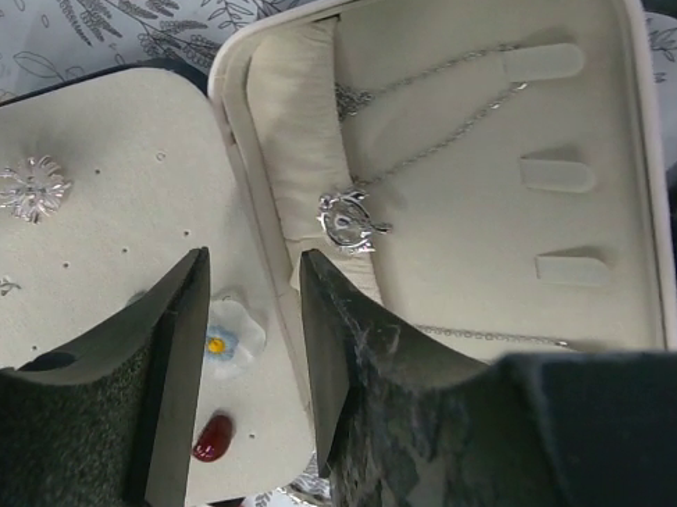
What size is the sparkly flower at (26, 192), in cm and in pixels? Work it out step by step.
Actual size ≈ 2.1 cm
Edges: (3, 207), (60, 170)
Size in the image = √((60 - 3)² + (207 - 170)²) = 68 px
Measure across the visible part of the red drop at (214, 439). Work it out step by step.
Actual size ≈ 1.7 cm
Edges: (203, 461), (227, 417)
Size in the image = √((227 - 203)² + (461 - 417)²) = 50 px
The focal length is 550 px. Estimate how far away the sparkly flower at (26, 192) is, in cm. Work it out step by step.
Depth = focal length · actual size / size in the image = 550 · 2.1 / 68 = 17.0 cm
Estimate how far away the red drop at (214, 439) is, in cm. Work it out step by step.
Depth = focal length · actual size / size in the image = 550 · 1.7 / 50 = 18.7 cm
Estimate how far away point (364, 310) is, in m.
0.098
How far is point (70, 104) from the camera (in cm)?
16.2
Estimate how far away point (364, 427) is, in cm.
6.1
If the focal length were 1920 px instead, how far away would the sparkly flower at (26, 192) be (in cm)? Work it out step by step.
Depth = focal length · actual size / size in the image = 1920 · 2.1 / 68 = 59.3 cm
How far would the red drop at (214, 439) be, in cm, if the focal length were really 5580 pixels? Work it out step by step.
Depth = focal length · actual size / size in the image = 5580 · 1.7 / 50 = 189.7 cm
